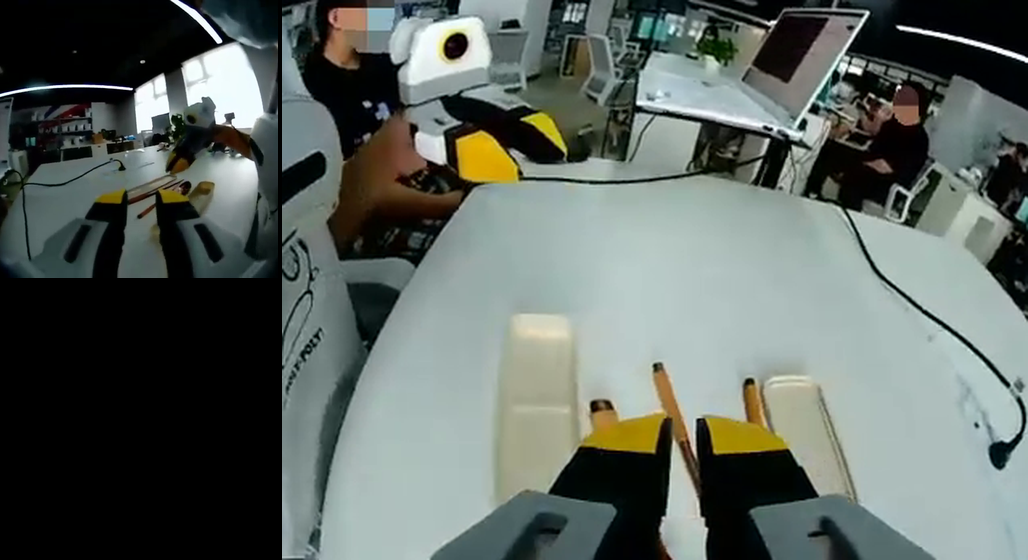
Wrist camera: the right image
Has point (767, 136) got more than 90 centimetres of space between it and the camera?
no

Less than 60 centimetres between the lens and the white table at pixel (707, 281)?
yes

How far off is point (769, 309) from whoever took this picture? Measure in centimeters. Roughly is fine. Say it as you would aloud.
thirty-two centimetres

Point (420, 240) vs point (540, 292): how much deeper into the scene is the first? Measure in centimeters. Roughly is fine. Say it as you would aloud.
twenty-six centimetres

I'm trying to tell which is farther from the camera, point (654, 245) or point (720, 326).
point (654, 245)

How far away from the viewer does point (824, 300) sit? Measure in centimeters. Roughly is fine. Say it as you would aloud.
thirty-five centimetres

